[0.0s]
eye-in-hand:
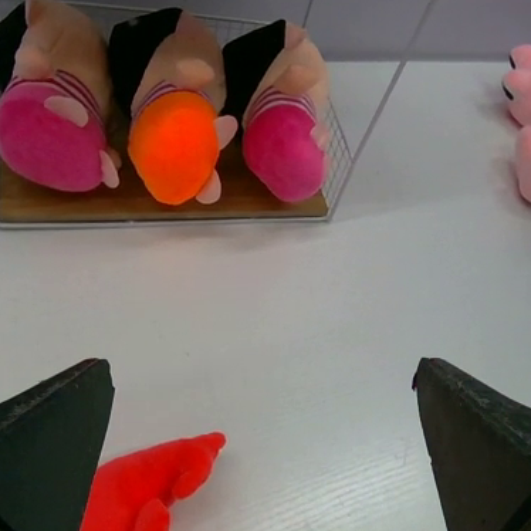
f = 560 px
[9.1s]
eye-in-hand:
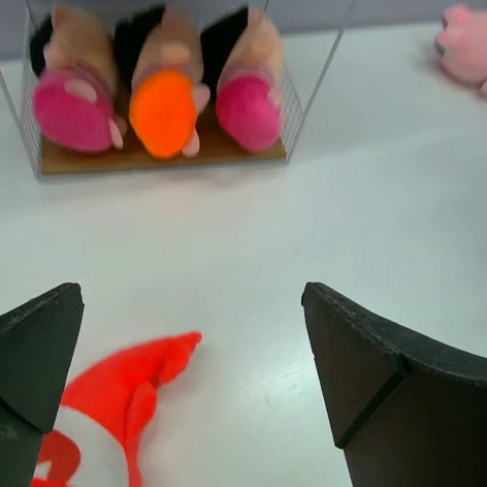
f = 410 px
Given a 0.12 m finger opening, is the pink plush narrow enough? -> yes
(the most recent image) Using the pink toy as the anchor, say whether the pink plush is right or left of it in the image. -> right
